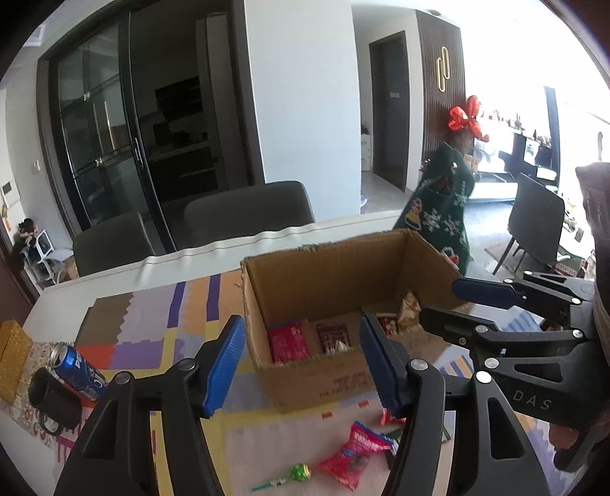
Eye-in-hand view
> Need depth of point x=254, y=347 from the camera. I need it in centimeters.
18
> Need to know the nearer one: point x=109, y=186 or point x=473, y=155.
point x=109, y=186
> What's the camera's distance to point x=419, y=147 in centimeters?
212
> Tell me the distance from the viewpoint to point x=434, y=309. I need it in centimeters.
13
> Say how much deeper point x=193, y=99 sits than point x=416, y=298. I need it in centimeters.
209
